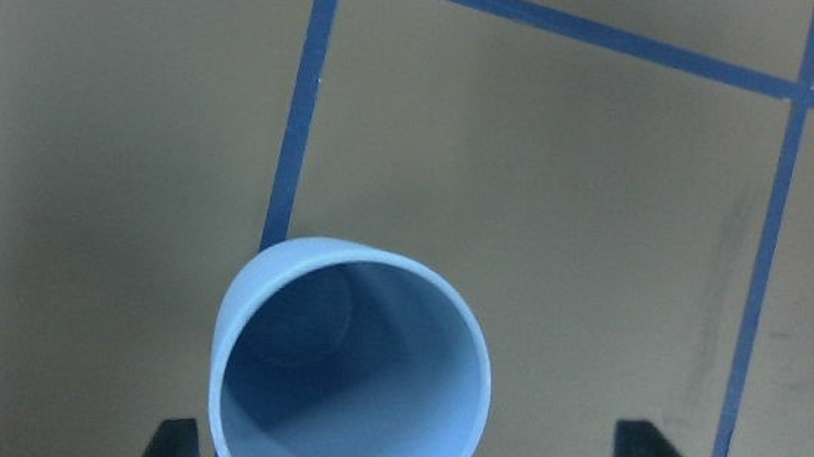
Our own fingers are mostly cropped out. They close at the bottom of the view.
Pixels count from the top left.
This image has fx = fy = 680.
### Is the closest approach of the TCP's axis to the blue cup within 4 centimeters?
Yes

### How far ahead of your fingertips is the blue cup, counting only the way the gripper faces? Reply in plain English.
Around 10.7 centimeters forward.

